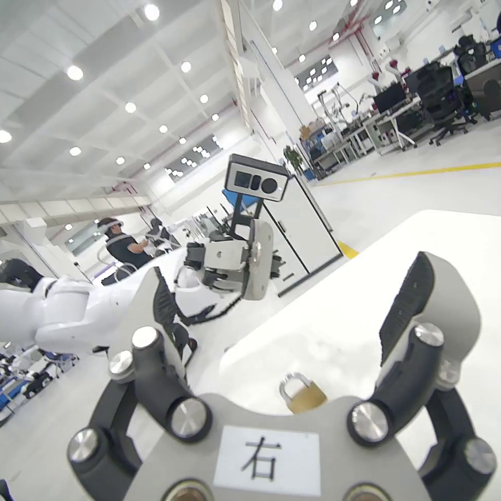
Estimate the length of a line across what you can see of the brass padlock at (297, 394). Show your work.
True size ≈ 4.5 cm
Edges: (286, 404), (313, 382)
Size in pixels = √((313 - 286)² + (404 - 382)²) = 35 px
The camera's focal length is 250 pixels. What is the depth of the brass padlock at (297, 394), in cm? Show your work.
Distance from the camera = focal length · true size / size in pixels = 250 · 4.5 / 35 = 32.1 cm
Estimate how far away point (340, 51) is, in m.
5.92
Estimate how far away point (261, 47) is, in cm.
452.2
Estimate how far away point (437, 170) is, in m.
2.68
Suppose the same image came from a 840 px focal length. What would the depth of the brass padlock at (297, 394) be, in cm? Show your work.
Distance from the camera = focal length · true size / size in pixels = 840 · 4.5 / 35 = 108.0 cm
